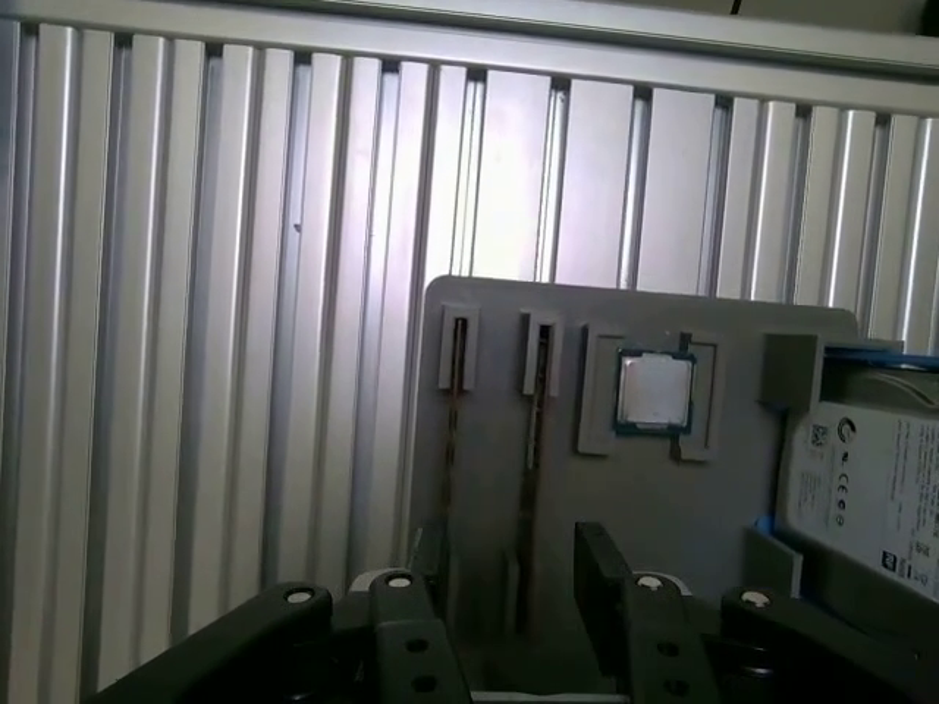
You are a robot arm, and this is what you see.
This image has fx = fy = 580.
Prompt: What width must the gripper clear to close on the square silver processor chip?
Response: 32 millimeters

Prompt: Camera distance of the square silver processor chip?
Response: 257 millimeters

